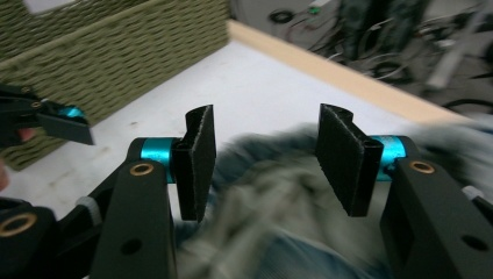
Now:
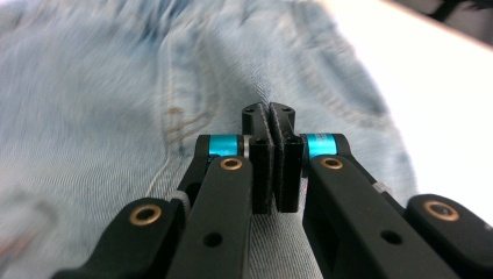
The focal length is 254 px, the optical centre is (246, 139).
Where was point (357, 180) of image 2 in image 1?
on the gripper
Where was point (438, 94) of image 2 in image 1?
out of view
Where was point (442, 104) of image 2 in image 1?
out of view
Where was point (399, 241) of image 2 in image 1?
on the gripper
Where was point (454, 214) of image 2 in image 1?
on the gripper
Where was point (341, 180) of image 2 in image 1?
on the gripper
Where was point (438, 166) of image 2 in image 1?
out of view
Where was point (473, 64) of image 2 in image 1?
out of view
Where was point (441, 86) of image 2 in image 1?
out of view
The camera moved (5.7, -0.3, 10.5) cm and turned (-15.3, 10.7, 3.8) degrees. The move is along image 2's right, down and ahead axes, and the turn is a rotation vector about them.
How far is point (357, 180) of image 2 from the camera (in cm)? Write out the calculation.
In image 1: it moves with the camera, so can't triangulate
Depth: about 6.7 cm
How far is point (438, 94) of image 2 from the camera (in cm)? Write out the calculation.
In image 1: out of view, so can't triangulate
Depth: about 20.3 cm
